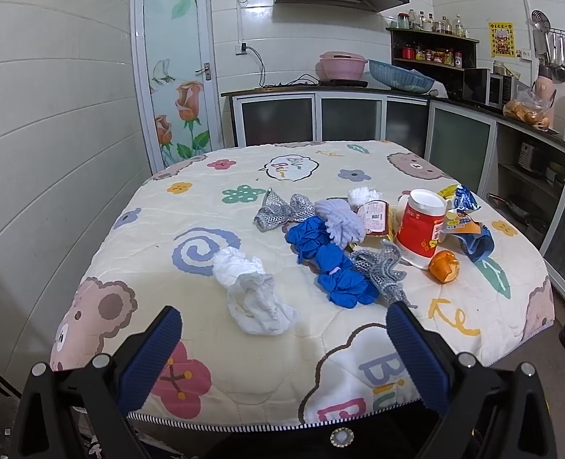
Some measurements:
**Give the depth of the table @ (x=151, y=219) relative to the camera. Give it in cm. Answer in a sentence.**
The camera is 44.8 cm from the table @ (x=151, y=219).

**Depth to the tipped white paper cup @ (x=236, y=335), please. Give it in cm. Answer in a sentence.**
I don't see a tipped white paper cup.

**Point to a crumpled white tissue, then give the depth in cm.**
(x=253, y=296), 22.3 cm

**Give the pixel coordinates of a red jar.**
(x=421, y=223)

